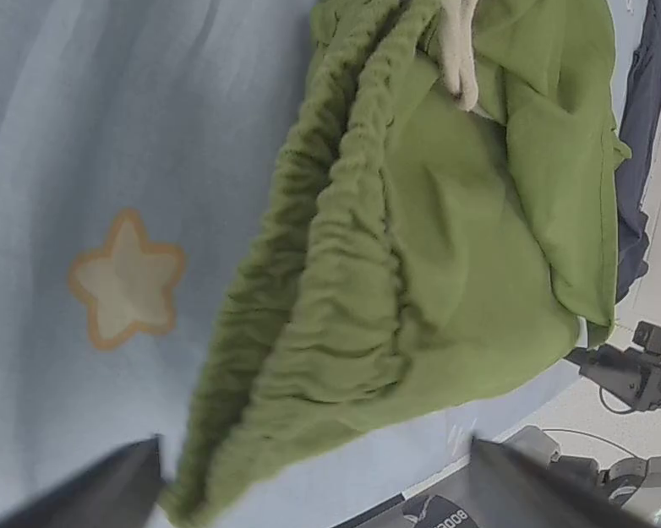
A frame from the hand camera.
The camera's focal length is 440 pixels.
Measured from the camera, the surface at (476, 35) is 15.9 centimeters away.
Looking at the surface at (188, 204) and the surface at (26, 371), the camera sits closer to the surface at (26, 371).
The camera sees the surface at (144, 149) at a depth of 10.5 centimeters.
